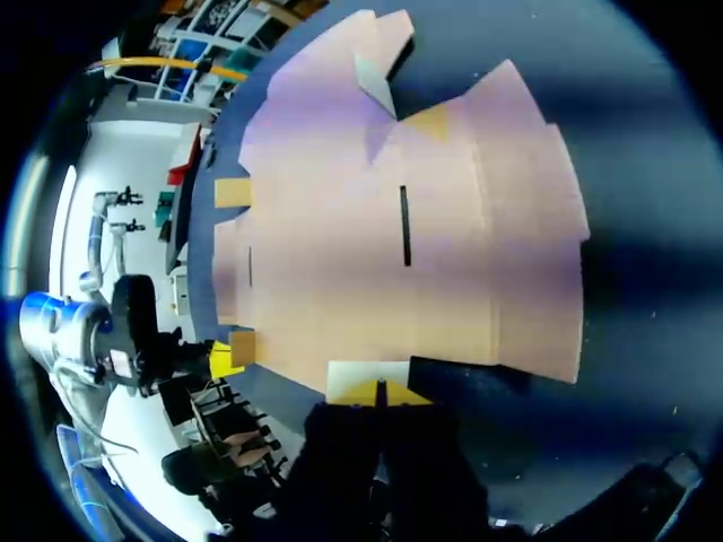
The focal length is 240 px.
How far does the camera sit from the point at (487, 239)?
9.7 centimeters

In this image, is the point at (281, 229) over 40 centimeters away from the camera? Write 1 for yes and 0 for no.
0

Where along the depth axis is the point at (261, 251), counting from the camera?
21.4 centimeters

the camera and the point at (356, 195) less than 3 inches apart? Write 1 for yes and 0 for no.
0

